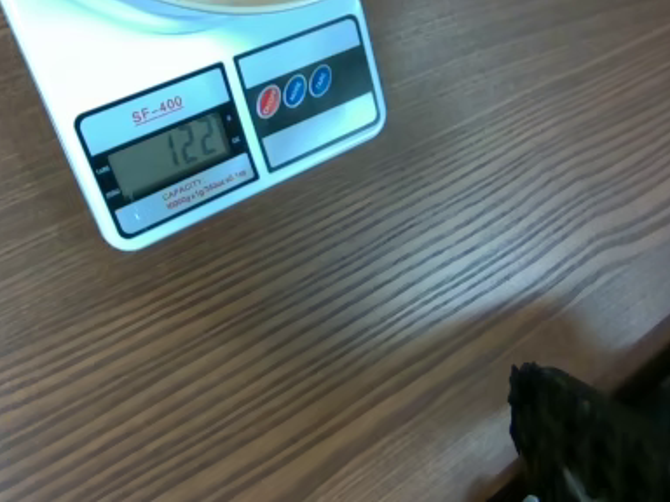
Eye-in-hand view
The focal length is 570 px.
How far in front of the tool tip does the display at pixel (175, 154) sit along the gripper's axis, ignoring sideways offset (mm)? 154 mm
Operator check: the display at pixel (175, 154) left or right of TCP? left
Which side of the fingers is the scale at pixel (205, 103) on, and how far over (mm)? left 25 mm
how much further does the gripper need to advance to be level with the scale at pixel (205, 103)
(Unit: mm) 165 mm
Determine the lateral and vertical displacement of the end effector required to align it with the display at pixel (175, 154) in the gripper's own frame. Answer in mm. left 37 mm / down 21 mm
